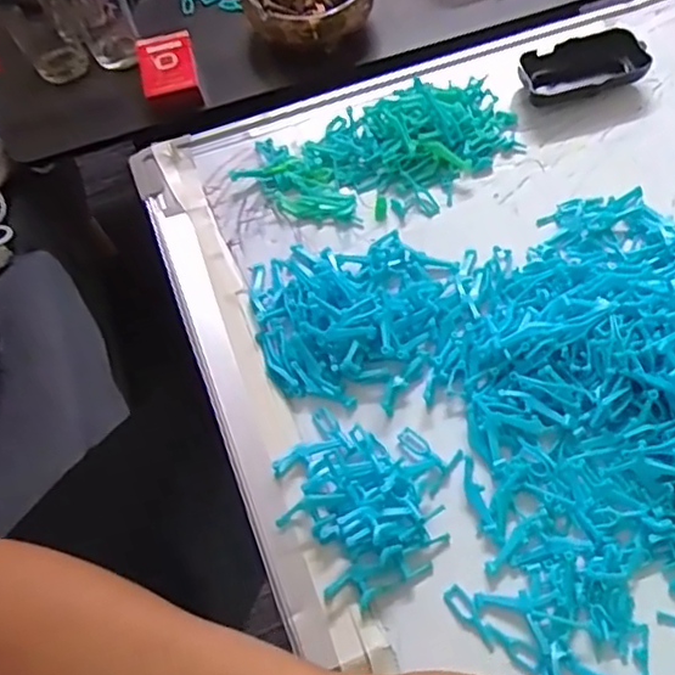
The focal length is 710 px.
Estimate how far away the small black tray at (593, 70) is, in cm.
60.3
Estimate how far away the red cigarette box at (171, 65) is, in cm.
79.0
